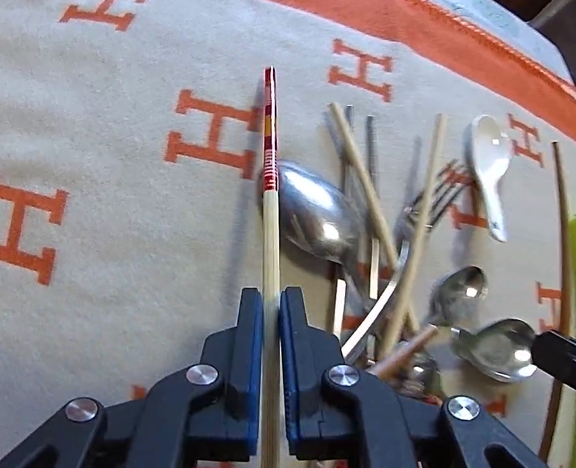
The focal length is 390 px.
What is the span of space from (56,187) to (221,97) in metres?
0.10

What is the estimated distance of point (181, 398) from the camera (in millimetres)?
74

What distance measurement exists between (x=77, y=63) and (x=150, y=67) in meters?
0.04

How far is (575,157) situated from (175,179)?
39.9 cm

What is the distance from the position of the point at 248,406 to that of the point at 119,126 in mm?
154

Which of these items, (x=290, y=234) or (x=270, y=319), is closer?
(x=270, y=319)

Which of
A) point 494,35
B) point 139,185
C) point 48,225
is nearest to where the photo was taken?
point 48,225

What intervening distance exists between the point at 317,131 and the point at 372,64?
0.265ft

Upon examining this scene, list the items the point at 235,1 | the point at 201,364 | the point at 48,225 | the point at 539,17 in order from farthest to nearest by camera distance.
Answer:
the point at 539,17, the point at 235,1, the point at 48,225, the point at 201,364

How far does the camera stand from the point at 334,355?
0.09 meters

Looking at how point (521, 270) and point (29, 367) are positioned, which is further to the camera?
point (521, 270)

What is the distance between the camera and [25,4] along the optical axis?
0.568 ft

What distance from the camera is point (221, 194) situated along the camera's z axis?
0.18 meters

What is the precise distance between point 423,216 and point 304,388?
6.07 inches

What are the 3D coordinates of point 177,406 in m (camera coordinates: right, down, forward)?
(-0.022, 0.036, 0.072)

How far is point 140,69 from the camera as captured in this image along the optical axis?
188 millimetres

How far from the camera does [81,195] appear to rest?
0.523ft

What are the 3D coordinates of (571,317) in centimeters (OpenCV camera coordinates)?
(23.5, 7.4, 25.2)

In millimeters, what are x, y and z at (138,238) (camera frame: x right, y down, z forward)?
(-67, 3, 164)

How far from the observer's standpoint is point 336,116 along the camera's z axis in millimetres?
217

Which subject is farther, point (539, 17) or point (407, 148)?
point (539, 17)

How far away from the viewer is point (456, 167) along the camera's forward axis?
245 mm

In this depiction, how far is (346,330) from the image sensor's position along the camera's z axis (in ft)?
0.60
